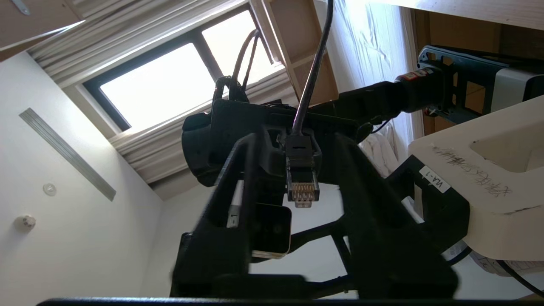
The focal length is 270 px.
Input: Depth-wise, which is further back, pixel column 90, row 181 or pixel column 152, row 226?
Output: pixel column 152, row 226
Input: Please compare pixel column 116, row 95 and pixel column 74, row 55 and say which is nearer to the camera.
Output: pixel column 74, row 55
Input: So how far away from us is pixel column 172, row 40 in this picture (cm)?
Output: 303
